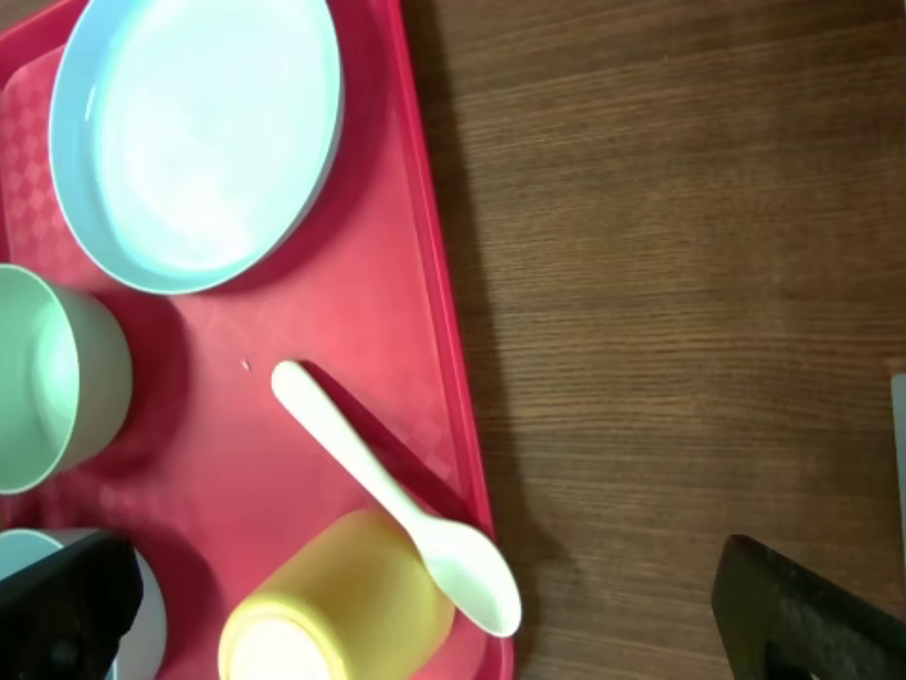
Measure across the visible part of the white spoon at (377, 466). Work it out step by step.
Actual size ≈ 15.5 cm
Opposite edges: (284, 362), (518, 623)
Apparent size = √((518 − 284)² + (623 − 362)²) = 351 px
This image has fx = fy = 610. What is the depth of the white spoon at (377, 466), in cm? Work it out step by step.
Distance from the camera = focal length × actual size ÷ apparent size = 610 × 15.5 ÷ 351 = 26.9 cm
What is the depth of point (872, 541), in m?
0.217
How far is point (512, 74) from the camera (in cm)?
26.6
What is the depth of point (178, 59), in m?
0.330
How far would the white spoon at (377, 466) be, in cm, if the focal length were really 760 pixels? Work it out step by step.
Distance from the camera = focal length × actual size ÷ apparent size = 760 × 15.5 ÷ 351 = 33.6 cm
